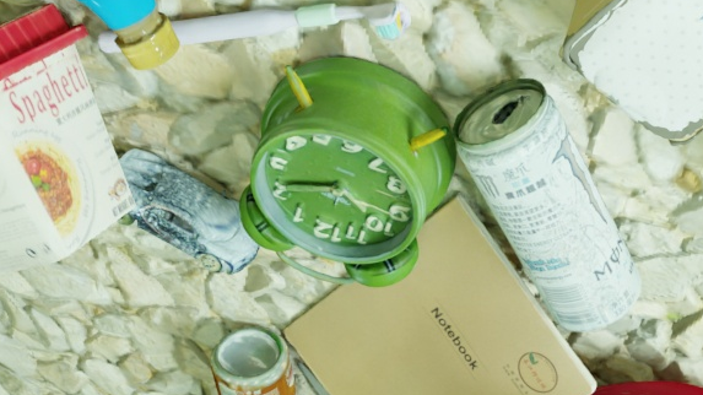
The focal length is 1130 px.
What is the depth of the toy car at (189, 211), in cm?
71.4
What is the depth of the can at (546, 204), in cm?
63.2
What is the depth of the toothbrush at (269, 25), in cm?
61.5
